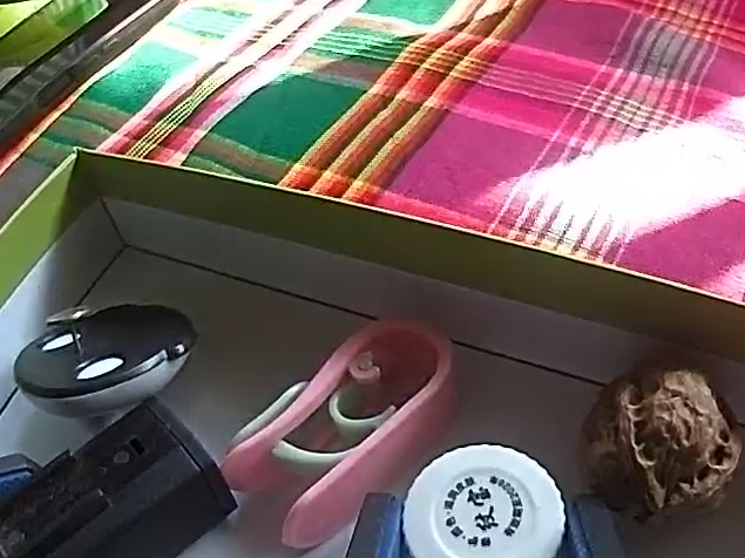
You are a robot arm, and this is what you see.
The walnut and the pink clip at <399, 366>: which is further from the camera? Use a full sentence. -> For the walnut versus the pink clip at <399, 366>, the deeper object is the pink clip.
